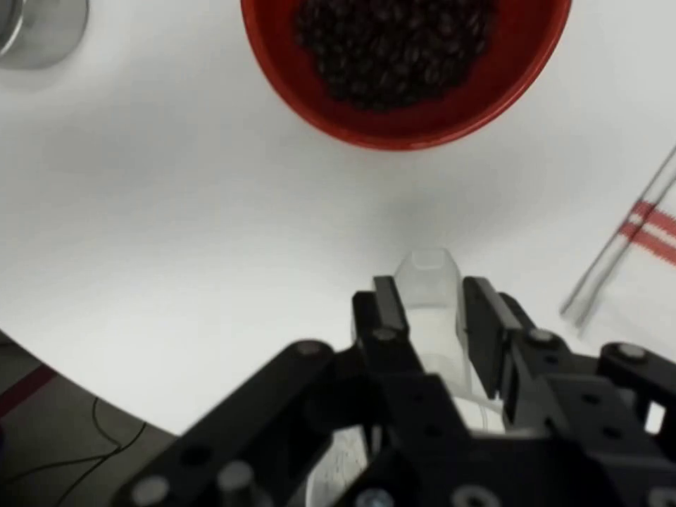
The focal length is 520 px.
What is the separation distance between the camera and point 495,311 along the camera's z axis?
0.144m

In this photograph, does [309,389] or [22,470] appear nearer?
[309,389]

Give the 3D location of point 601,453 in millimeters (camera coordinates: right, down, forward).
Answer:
(43, 33, 85)

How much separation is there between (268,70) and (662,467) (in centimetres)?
24.7

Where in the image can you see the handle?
[435, 339]

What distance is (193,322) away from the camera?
1.260 feet

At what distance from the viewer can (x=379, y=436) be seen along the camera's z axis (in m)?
0.111

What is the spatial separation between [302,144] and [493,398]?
23.6 centimetres

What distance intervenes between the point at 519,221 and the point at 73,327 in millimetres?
334

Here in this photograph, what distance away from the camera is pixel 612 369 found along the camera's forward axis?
119 mm

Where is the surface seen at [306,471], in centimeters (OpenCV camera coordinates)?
(-0.7, 4.8, 11.4)

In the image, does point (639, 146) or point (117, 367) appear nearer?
point (639, 146)

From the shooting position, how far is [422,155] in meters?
0.334

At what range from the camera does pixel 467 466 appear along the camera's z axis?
79 mm

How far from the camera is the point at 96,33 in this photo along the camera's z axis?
1.082 ft

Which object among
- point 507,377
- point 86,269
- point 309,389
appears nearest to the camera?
point 309,389

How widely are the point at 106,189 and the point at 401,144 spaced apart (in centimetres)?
21.5

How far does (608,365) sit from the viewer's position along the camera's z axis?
120 millimetres
